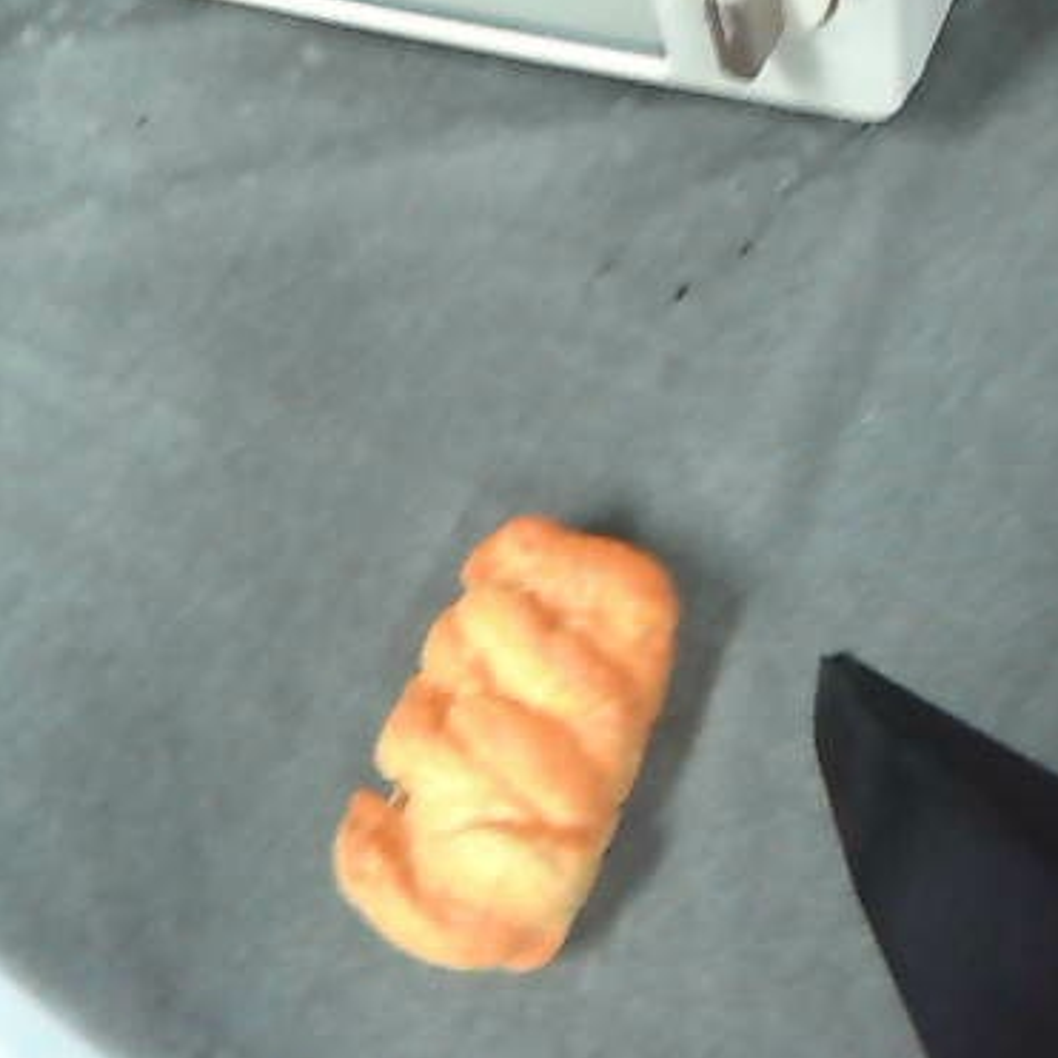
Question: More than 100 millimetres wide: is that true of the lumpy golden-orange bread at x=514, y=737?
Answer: Nope.

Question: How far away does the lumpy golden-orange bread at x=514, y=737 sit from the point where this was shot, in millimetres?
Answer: About 297 millimetres.

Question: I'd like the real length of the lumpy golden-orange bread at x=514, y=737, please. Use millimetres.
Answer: About 104 millimetres.

